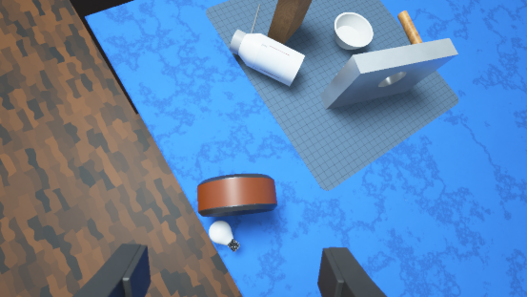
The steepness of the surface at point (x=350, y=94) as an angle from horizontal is 90 degrees.
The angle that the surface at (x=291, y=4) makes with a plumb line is 0 degrees.
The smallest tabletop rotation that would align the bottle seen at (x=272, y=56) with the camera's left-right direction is 23 degrees.
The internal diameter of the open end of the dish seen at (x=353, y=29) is 2.3 in.
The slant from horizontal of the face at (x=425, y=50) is 0 degrees.
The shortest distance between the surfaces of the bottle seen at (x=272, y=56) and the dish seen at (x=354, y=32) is 3.0 in.
